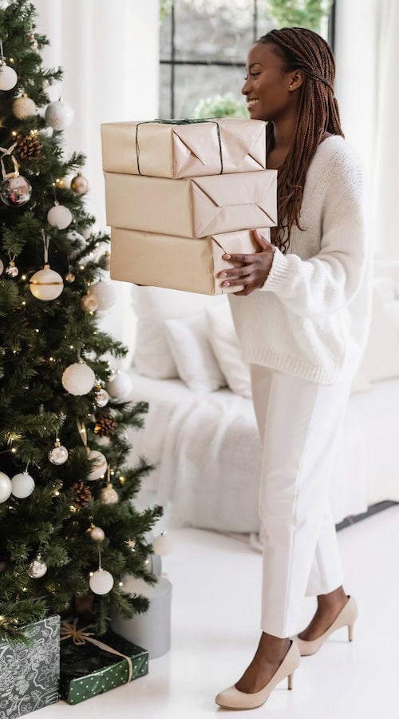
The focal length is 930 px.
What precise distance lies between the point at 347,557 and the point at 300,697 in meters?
0.83

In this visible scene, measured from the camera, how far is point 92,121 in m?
3.17

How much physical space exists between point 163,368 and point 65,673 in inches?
60.7

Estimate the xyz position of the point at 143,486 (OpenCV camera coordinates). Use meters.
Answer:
(-0.20, 0.44, 3.23)

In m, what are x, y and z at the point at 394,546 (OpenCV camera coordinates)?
(0.62, 0.60, 2.97)

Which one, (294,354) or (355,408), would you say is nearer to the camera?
(294,354)

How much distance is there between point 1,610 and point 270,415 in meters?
0.69

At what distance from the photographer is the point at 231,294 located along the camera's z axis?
1996mm

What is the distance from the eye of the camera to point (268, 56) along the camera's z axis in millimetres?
1907

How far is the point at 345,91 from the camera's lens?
4.95m

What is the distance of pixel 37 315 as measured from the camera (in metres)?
1.95

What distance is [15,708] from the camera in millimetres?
1961

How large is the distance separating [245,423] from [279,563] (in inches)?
39.2

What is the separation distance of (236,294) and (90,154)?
157 centimetres

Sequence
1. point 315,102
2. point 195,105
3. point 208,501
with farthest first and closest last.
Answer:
point 195,105
point 208,501
point 315,102

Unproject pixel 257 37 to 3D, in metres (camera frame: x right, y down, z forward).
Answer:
(0.30, -1.66, 4.79)

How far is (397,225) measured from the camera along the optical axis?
507 centimetres

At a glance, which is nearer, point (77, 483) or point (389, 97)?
point (77, 483)

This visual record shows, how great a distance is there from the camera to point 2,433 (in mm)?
1863

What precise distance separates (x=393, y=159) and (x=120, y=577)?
3.48 metres

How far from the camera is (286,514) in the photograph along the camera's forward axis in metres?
2.01

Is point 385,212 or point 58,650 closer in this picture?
point 58,650

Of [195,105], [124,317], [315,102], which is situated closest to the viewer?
[315,102]
